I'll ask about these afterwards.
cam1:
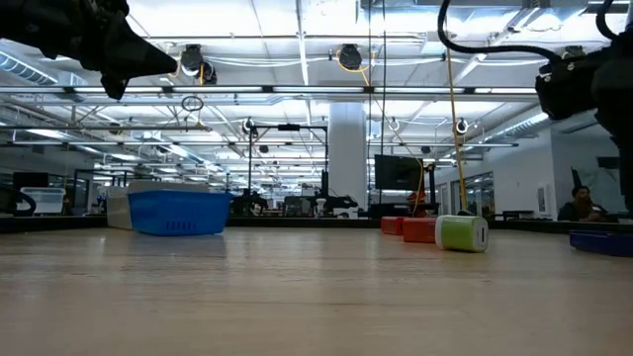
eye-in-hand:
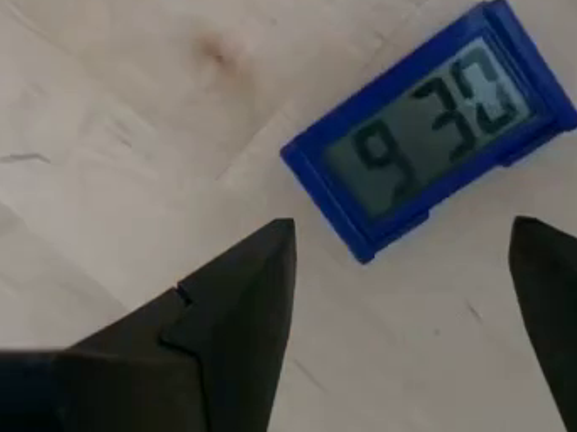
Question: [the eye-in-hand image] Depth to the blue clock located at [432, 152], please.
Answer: approx. 14.1 cm

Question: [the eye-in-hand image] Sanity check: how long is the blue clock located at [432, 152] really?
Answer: approx. 6.7 cm

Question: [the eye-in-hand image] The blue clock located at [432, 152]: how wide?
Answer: approx. 3.6 cm

